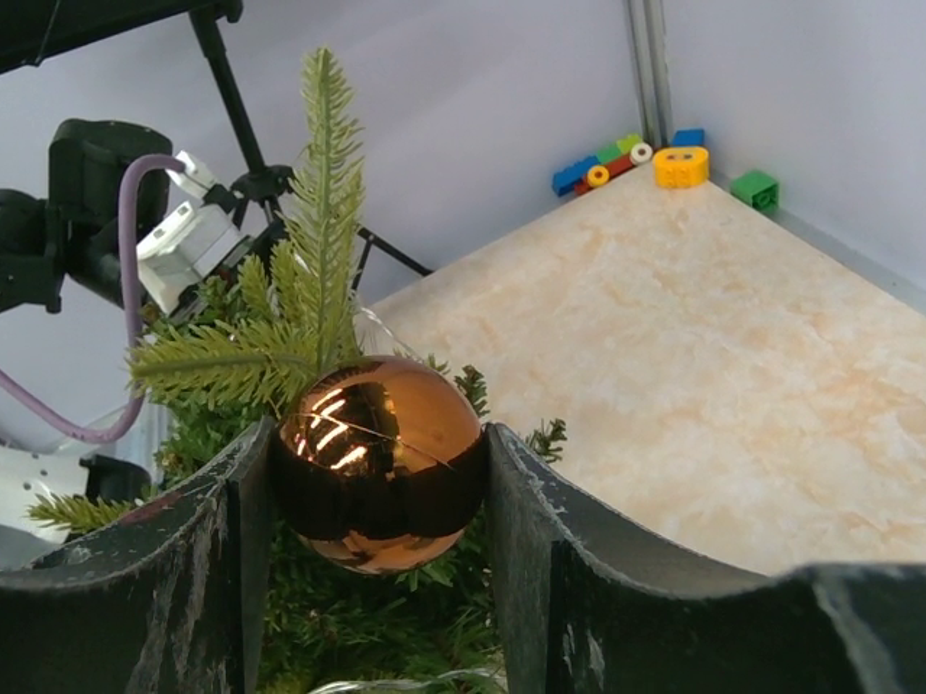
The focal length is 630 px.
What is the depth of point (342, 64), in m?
0.701
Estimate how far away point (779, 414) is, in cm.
52.8
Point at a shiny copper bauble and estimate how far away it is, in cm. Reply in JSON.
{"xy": [376, 454], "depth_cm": 12.2}
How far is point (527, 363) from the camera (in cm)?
67.4
